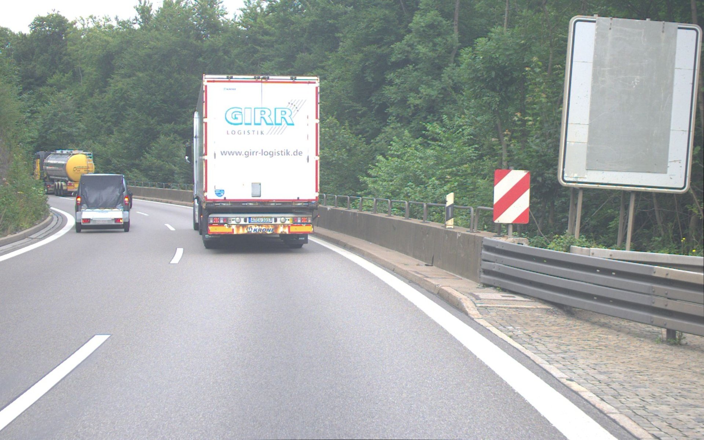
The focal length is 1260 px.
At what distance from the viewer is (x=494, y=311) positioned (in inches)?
599

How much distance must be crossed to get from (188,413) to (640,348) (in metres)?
5.79

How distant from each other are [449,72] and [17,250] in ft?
117

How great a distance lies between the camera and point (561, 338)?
12975 mm

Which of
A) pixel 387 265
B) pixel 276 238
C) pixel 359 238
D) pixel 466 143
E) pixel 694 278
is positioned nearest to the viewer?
pixel 694 278

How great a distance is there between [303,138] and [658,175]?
9.88m

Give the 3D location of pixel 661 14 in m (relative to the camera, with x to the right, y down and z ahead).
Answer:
(6.72, -4.30, 27.08)

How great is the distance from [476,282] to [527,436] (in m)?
11.2

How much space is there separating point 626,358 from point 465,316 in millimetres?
3316

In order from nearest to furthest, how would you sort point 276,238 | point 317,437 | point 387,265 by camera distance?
point 317,437, point 387,265, point 276,238

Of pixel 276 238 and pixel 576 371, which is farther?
pixel 276 238

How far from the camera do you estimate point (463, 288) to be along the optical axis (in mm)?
17433

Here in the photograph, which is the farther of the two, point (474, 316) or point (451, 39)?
point (451, 39)

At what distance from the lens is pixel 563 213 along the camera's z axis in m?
32.9

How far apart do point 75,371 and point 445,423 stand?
383cm

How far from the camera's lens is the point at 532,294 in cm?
1616

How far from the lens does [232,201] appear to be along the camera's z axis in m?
26.8

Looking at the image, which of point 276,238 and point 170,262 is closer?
point 170,262

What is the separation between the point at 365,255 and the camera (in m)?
27.4

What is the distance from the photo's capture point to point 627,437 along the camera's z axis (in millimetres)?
7893

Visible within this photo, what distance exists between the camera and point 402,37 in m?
65.6

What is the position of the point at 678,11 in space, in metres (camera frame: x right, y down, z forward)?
(8.08, -4.98, 30.86)

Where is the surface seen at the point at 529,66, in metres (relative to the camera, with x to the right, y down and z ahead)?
(4.94, -4.07, 34.49)
